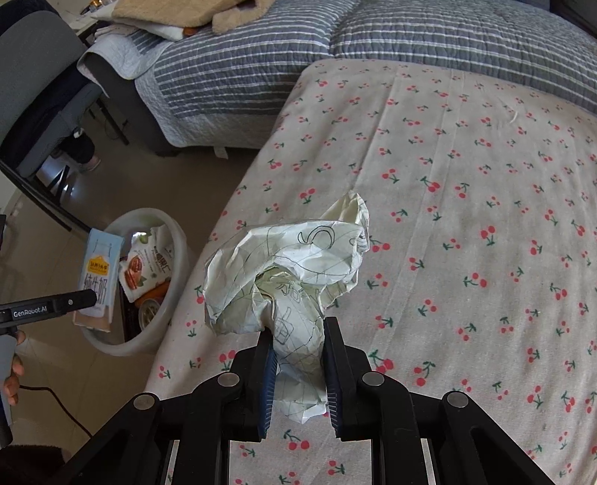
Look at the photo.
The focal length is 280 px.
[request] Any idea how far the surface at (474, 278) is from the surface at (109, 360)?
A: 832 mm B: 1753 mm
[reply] A
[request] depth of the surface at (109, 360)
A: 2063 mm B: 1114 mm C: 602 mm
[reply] C
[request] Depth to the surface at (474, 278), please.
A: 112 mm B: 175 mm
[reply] B
